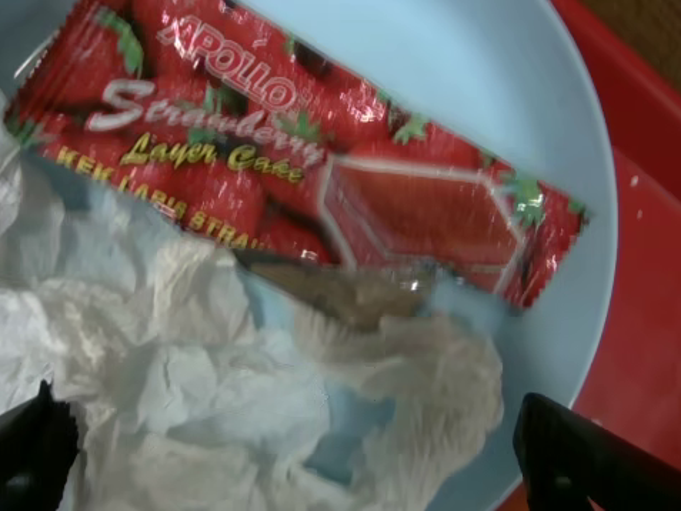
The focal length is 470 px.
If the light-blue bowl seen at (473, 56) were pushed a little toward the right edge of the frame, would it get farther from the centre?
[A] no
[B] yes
[B] yes

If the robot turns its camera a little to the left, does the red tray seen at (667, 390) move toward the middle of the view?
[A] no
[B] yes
[A] no

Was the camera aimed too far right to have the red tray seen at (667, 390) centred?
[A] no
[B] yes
[A] no

